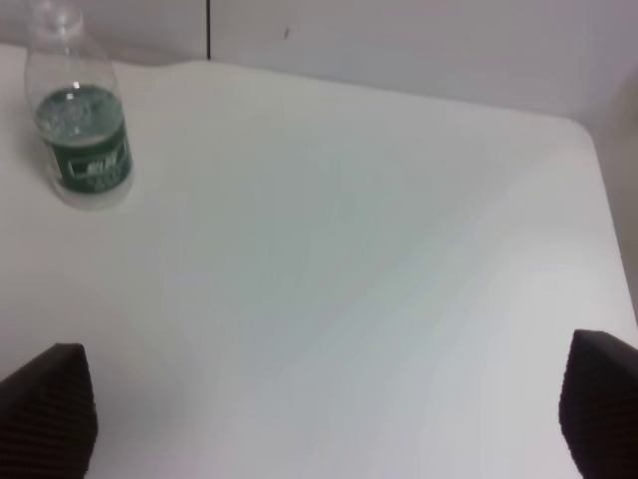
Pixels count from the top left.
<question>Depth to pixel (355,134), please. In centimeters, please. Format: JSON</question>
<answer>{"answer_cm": 55.7}</answer>
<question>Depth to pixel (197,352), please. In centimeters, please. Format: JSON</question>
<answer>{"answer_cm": 40.6}</answer>
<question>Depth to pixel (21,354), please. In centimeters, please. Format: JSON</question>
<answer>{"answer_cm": 38.8}</answer>
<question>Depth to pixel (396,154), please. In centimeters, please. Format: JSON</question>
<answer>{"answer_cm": 54.9}</answer>
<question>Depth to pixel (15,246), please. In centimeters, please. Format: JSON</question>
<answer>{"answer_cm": 43.5}</answer>
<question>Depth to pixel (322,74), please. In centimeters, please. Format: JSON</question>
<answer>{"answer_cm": 60.2}</answer>
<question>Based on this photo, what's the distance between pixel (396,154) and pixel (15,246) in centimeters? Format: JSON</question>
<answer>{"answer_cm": 32.1}</answer>
